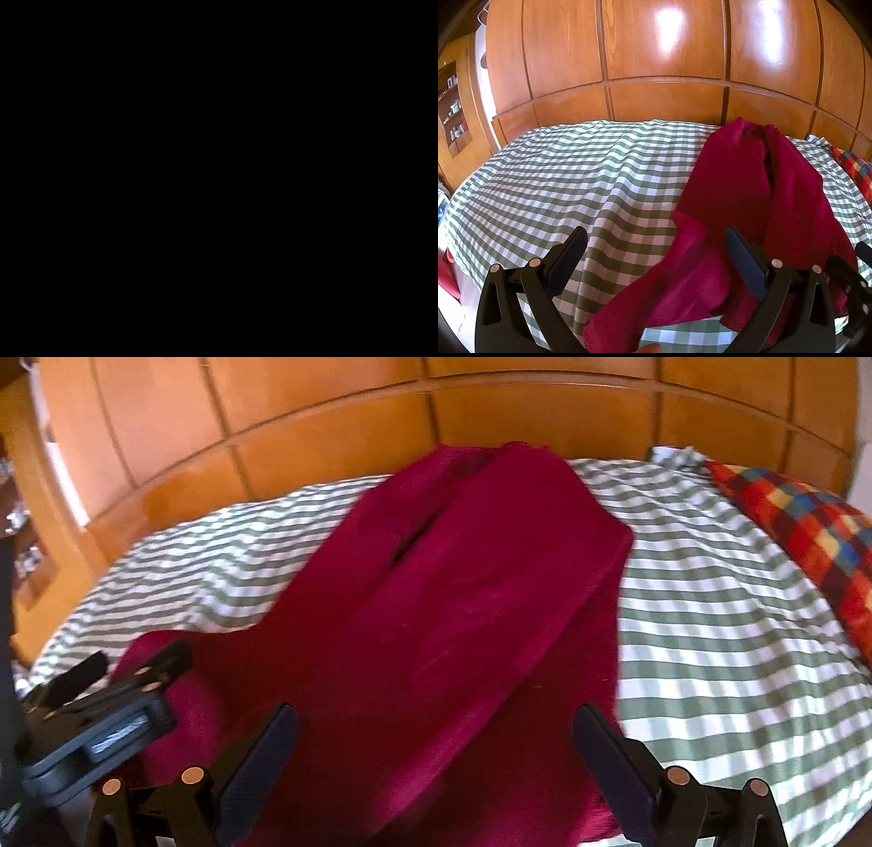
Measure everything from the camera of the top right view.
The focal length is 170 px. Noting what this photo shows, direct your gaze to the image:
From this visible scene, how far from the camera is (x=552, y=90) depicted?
50.1 cm

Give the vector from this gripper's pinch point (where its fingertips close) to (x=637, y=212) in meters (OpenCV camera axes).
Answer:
(-0.023, 0.009, 0.111)

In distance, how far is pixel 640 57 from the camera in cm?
40.9

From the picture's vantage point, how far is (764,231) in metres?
0.153

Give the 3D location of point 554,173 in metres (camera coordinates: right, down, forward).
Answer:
(-0.225, -0.019, 0.330)

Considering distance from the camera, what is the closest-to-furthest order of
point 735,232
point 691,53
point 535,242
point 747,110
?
1. point 735,232
2. point 535,242
3. point 691,53
4. point 747,110

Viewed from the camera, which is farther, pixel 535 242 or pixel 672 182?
pixel 672 182

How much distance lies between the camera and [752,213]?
0.178 meters

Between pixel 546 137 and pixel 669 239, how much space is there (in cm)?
53.5

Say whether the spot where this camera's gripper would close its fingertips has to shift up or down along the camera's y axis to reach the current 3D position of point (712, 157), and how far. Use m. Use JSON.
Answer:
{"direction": "up", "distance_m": 0.079}

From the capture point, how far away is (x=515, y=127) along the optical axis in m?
0.635

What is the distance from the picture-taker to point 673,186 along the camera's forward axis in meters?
0.272

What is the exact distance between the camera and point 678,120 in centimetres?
53.3

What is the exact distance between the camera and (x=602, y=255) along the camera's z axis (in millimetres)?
170

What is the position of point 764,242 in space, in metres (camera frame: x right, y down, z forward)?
(0.114, 0.062, 0.137)

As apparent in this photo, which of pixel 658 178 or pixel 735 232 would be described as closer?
pixel 735 232

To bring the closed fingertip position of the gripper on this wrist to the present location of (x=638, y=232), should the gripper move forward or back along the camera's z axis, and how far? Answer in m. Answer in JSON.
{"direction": "forward", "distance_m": 0.085}

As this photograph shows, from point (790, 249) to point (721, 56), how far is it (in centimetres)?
51.2

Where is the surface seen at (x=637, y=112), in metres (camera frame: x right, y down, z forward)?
(-0.057, -0.240, 0.537)

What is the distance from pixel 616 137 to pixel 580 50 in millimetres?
367

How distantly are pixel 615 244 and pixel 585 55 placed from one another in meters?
0.583

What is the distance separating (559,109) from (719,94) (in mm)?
606

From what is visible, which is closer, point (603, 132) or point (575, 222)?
point (575, 222)

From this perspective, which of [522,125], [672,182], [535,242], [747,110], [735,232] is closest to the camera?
[735,232]

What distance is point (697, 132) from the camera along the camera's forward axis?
16.16 inches

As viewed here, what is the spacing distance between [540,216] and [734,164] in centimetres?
33.8

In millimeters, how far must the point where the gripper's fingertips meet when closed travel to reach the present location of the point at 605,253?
86
